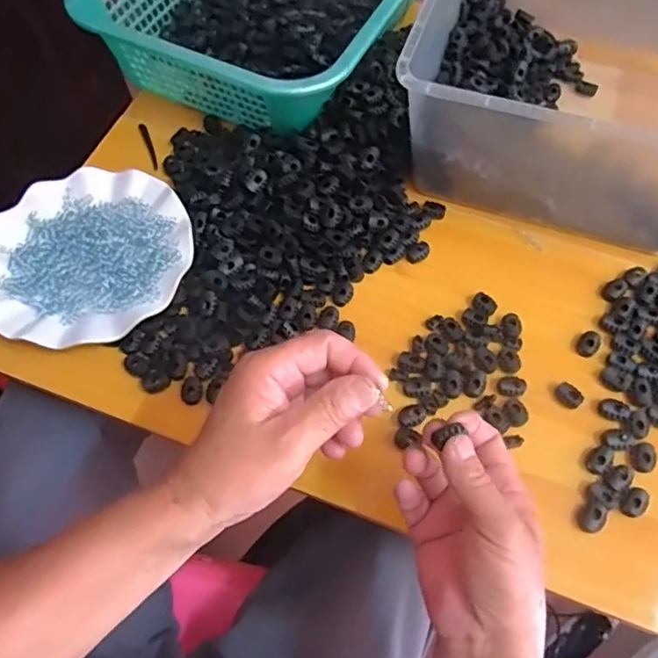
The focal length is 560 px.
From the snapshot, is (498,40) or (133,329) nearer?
(133,329)

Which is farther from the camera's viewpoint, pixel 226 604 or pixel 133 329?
pixel 226 604

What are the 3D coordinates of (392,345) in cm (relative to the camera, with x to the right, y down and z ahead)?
(5.3, 1.4, 47.3)

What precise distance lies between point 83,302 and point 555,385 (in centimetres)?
40.6

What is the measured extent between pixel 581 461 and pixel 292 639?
10.60 inches

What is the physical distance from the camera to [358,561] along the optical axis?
47.0 centimetres

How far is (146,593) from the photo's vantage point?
32.6cm

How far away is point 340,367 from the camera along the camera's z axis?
0.322 metres

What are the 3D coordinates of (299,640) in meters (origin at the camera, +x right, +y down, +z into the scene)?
(-0.024, 0.251, 0.450)

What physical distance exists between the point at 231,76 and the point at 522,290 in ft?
1.077

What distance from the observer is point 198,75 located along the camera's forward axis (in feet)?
1.777

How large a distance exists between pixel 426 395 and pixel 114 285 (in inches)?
11.18

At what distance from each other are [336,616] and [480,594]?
0.192m

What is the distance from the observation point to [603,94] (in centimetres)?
61.0

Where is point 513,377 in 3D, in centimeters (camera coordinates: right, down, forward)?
(15.1, 4.0, 45.9)

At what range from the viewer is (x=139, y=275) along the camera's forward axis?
49.1cm

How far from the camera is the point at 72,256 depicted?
0.502 meters

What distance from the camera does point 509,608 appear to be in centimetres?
29.2

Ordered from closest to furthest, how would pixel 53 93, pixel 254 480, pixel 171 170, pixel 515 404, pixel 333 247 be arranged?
pixel 254 480
pixel 515 404
pixel 333 247
pixel 171 170
pixel 53 93

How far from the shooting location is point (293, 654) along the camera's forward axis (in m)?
0.446

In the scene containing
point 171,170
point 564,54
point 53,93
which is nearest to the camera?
point 171,170

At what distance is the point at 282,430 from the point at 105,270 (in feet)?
0.936

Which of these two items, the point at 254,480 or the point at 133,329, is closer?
the point at 254,480
